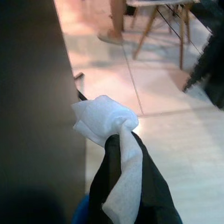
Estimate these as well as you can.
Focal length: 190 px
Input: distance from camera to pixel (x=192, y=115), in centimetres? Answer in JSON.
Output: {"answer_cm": 97.0}
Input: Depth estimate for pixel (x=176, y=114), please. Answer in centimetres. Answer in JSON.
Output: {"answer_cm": 97.3}
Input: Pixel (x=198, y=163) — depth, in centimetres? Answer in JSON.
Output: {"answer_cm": 82.7}
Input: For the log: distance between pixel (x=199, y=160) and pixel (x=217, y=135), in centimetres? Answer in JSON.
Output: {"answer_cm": 17.0}
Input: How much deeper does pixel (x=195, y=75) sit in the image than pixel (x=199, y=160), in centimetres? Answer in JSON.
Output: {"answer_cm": 14.5}
